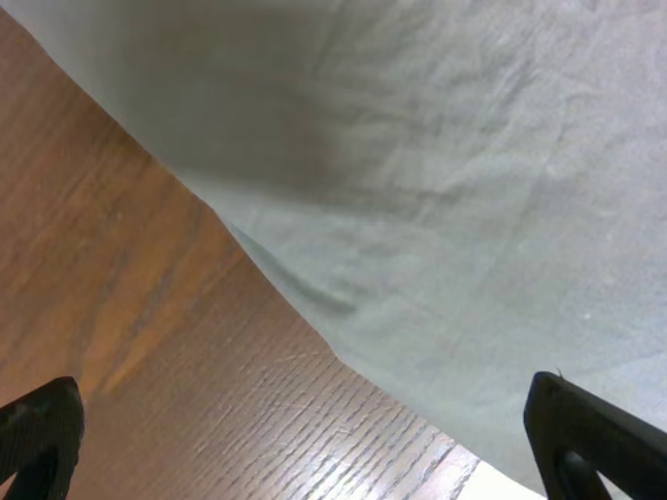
camera proximity point 88,84 vs point 281,449: Point 88,84
lens-to-point 211,86 distance: 0.19 m
distance from point 350,309 to point 580,347: 0.10 m
dist point 281,449 to point 480,381: 0.11 m
3D dist point 512,272 to point 211,86: 0.15 m
lens-to-point 350,309 distance: 0.19 m
